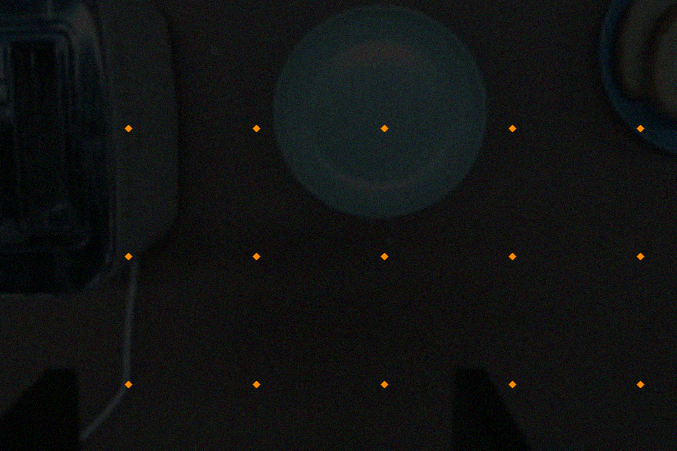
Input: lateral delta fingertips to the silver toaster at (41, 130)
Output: I'd say 19.5 cm to the left.
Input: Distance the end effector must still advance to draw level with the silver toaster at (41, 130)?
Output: 32.5 cm along the approach axis.
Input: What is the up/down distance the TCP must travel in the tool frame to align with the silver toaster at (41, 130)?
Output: The silver toaster at (41, 130) is 4.3 cm up.
